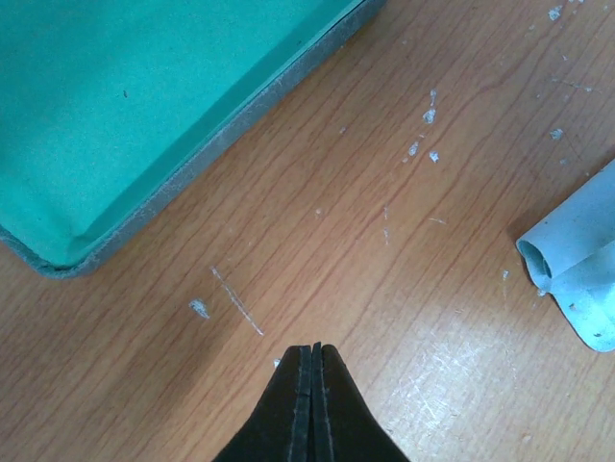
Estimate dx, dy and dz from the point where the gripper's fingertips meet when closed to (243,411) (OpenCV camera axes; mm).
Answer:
(-22, 27, 34)

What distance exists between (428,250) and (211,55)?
0.360ft

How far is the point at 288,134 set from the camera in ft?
0.464

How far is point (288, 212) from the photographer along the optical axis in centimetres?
13.8

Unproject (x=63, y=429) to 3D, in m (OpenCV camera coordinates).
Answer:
(-0.077, 0.063, 0.119)

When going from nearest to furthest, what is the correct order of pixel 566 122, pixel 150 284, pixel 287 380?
pixel 287 380 → pixel 150 284 → pixel 566 122

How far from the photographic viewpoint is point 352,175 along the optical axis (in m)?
0.144

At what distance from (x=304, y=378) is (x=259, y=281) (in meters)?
0.060

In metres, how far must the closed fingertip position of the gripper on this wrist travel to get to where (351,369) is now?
0.047

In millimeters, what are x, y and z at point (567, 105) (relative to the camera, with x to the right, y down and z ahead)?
(116, -56, 164)

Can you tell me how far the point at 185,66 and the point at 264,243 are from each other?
0.070 meters

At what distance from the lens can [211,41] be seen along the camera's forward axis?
13.8cm

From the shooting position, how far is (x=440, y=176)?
5.92 inches

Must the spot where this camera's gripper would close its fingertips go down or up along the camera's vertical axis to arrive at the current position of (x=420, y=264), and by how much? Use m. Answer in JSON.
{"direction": "up", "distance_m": 0.022}

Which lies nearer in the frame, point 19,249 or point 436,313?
point 19,249

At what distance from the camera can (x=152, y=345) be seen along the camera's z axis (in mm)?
126

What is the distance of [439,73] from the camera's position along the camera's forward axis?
155mm

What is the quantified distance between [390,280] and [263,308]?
0.049 m

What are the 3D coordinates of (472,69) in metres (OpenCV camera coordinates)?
(0.071, -0.069, 0.158)

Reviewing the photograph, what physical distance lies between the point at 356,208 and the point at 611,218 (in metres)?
0.103

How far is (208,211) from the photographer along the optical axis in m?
0.133

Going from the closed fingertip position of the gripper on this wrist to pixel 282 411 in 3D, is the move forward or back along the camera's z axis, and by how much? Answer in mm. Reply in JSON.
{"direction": "back", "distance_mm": 33}

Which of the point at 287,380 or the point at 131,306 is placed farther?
the point at 131,306

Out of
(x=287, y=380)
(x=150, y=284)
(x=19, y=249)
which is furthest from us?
(x=150, y=284)

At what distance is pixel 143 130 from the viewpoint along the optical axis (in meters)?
0.130

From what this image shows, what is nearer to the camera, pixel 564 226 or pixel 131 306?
pixel 131 306

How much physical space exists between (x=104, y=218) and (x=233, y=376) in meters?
0.069
